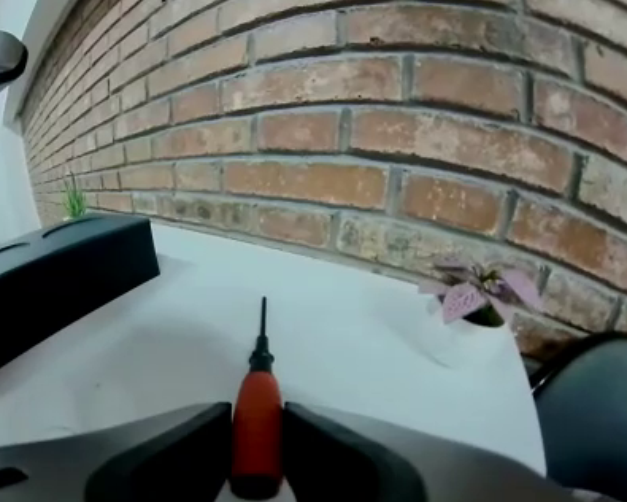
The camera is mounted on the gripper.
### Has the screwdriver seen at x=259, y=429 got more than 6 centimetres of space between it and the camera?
Yep.

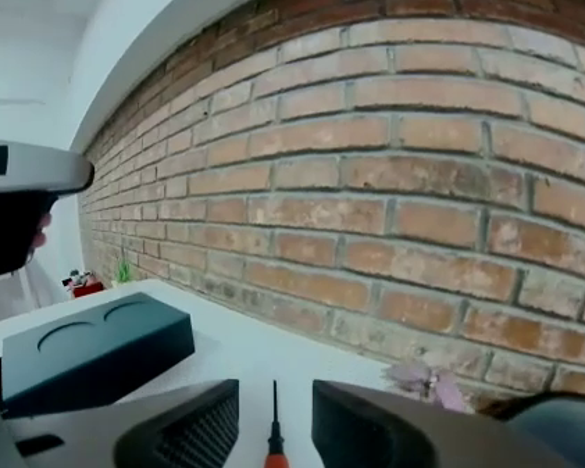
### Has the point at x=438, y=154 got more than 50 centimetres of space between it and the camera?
Nope.

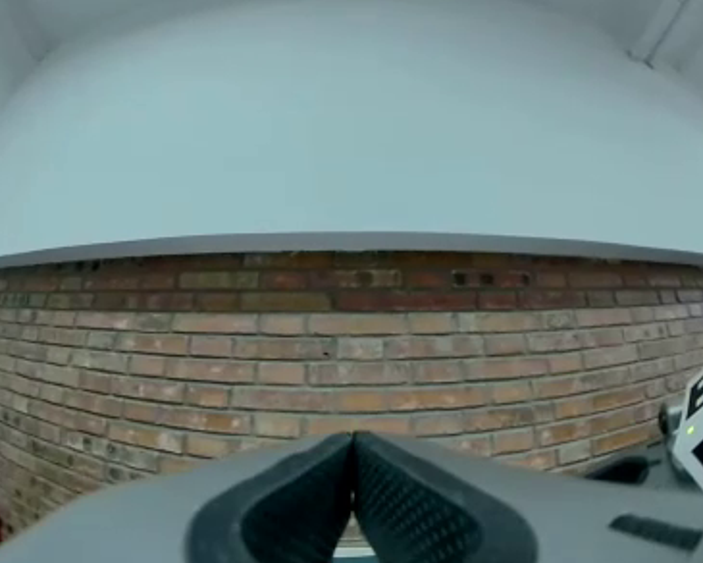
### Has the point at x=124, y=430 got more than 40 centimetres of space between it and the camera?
Yep.

